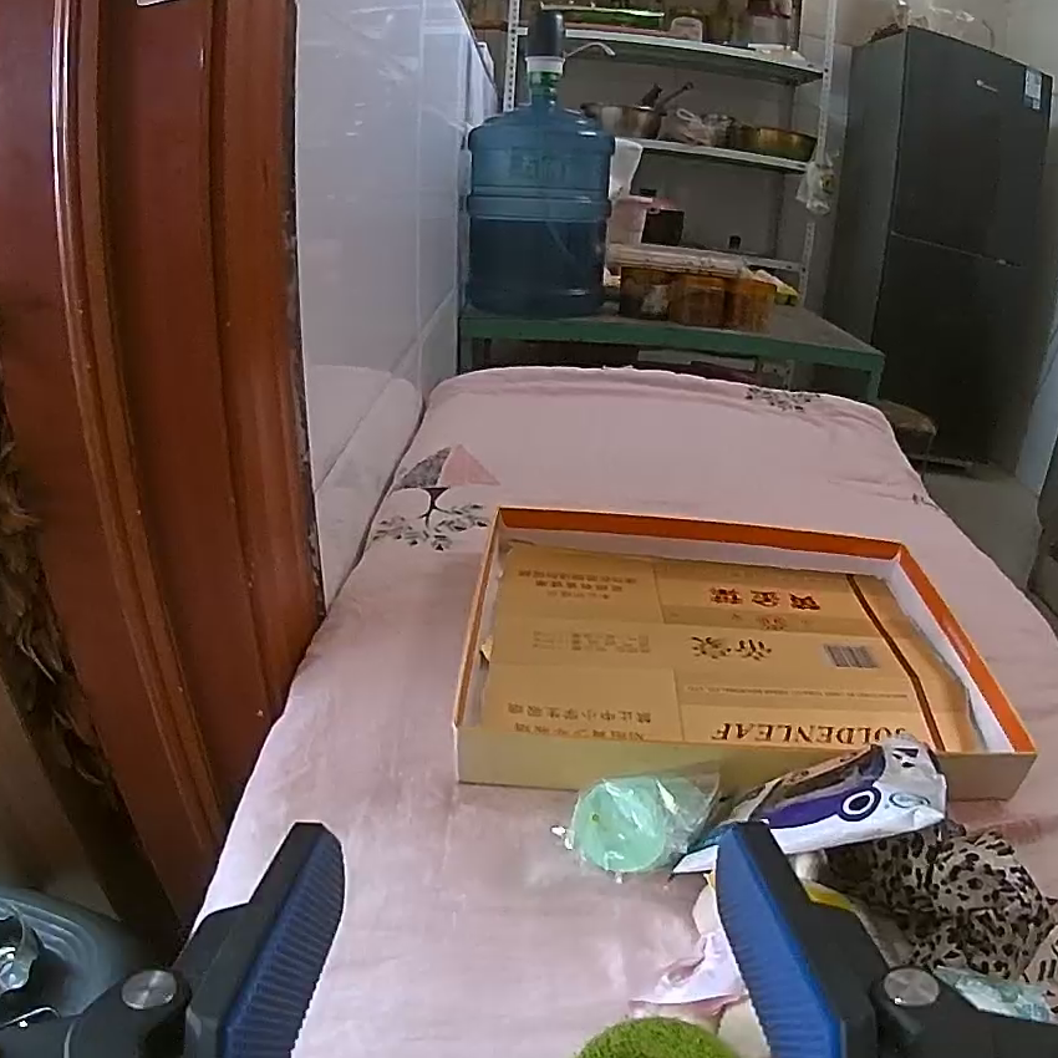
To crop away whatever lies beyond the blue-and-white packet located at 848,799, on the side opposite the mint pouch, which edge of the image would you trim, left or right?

right

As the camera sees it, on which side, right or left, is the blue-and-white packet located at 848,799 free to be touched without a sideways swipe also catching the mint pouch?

right

